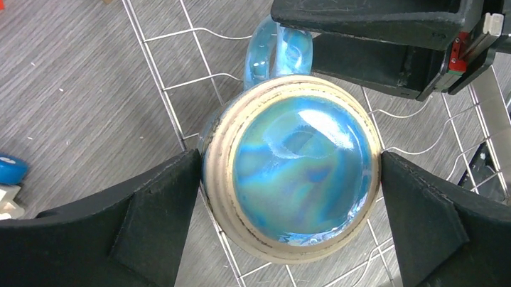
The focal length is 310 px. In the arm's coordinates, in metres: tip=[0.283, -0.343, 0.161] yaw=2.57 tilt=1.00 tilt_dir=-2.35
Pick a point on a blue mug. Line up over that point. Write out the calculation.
Blue mug: pixel (291, 144)
Where the gripper would land: (288, 158)
Gap right in the image: about -0.006 m
Gap up in the image: about 0.006 m
Image right, in the arm's axes = (cos(yaw), sin(yaw)) = (cos(2.57), sin(2.57)) = (-0.841, 0.541)
Image up, in the arm's axes = (-sin(yaw), cos(yaw)) = (-0.541, -0.841)
Move = gap right * image right + gap up * image up = -0.006 * (-0.841, 0.541) + 0.006 * (-0.541, -0.841) = (0.002, -0.008) m
Goal = tip + move = (0.283, -0.343) + (0.002, -0.008) = (0.285, -0.351) m
Distance to move = sqrt(0.002^2 + (-0.008)^2) = 0.008 m
Lined up before moving (within 0.02 m)? 0.008 < 0.02, so yes
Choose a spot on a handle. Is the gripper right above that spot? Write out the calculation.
Handle: pixel (291, 41)
Where the gripper would land: (288, 158)
Gap right in the image: about -0.002 m
Gap up in the image: about 0.055 m
Image right, in the arm's axes = (cos(yaw), sin(yaw)) = (cos(2.57), sin(2.57)) = (-0.841, 0.541)
Image up, in the arm's axes = (-sin(yaw), cos(yaw)) = (-0.541, -0.841)
Move = gap right * image right + gap up * image up = -0.002 * (-0.841, 0.541) + 0.055 * (-0.541, -0.841) = (-0.028, -0.047) m
Goal = tip + move = (0.283, -0.343) + (-0.028, -0.047) = (0.255, -0.390) m
Distance to move = sqrt((-0.028)^2 + (-0.047)^2) = 0.055 m
Lined up (within 0.02 m)? 0.055 >= 0.02, so no
